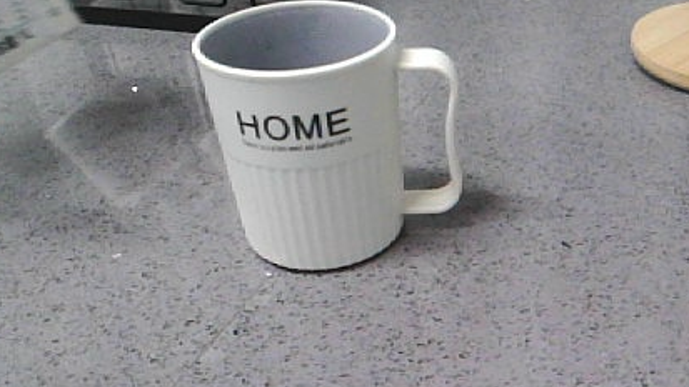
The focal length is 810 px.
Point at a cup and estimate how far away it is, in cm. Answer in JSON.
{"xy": [301, 74], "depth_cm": 28.8}
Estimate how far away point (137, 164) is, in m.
0.451
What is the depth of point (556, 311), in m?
0.333
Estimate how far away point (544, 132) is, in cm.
45.5
